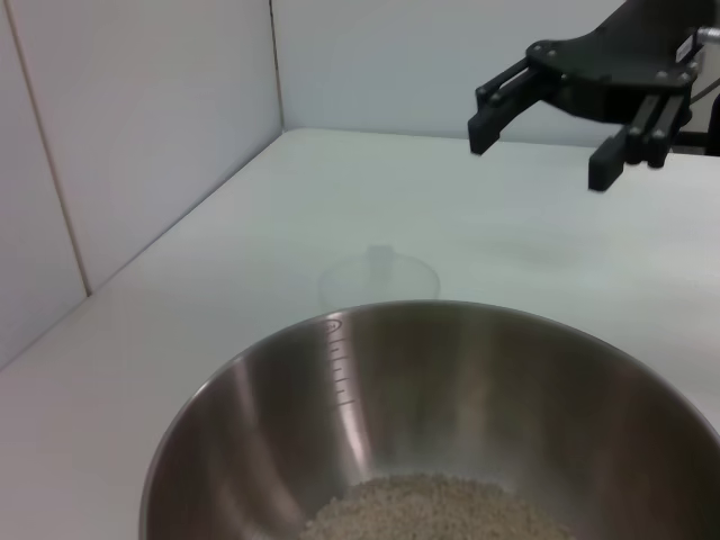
- Of the spot at x=671, y=190 and the rice at x=440, y=512, which has the smaller depth?
- the rice at x=440, y=512
- The spot at x=480, y=226 farther than the spot at x=227, y=470 by?
- 0.296 m
- how far away is the bowl at x=371, y=415 from the camera in this shot
- 0.365 m
- What is the range offset of the spot at x=421, y=97 behind the spot at x=646, y=230?
- 0.199 m
- For the spot at x=507, y=351 and the spot at x=632, y=183, whose distance to the camera is larger?
- the spot at x=632, y=183
- How far apart are the rice at x=440, y=512 and the spot at x=632, y=183 in real space, point to point?
- 0.443 m
